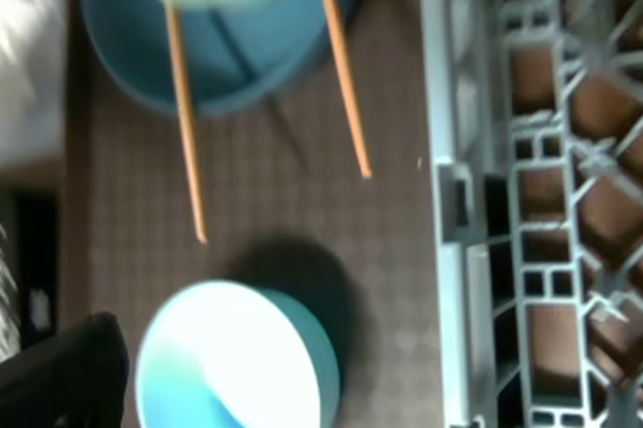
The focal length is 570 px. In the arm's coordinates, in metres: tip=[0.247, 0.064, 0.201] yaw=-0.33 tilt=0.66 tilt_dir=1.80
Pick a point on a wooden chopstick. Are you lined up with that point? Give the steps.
Wooden chopstick: pixel (332, 7)
Where the gripper would land, going straight down: (553, 267)
Gap right in the picture ≈ -0.098 m
Gap up in the picture ≈ 0.130 m
Picture right, in the arm's axes = (cos(yaw), sin(yaw)) = (cos(-0.33), sin(-0.33)) = (0.946, -0.324)
Picture up, in the arm's axes = (-sin(yaw), cos(yaw)) = (0.324, 0.946)
Move = gap right × picture right + gap up × picture up = -0.098 × (0.946, -0.324) + 0.130 × (0.324, 0.946) = (-0.051, 0.155) m
Target = tip + move = (0.247, 0.064) + (-0.051, 0.155) = (0.196, 0.219) m
Distance to move = √((-0.051)² + 0.155²) = 0.163 m
Lined up (within 0.02 m)? 0.163 ≥ 0.02, so no
